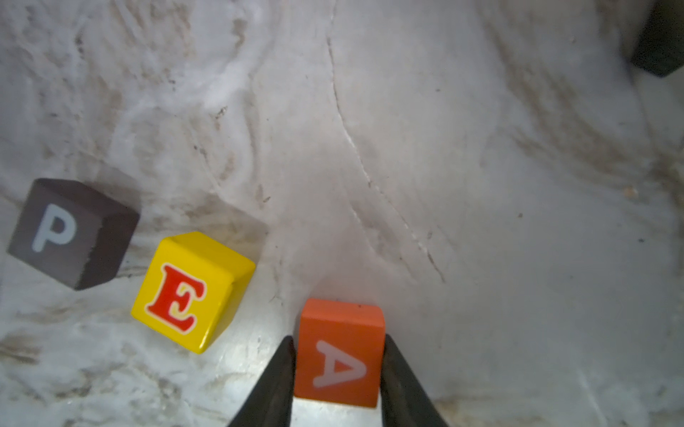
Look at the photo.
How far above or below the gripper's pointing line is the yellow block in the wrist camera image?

3.4 cm up

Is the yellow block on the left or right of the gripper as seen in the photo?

Left

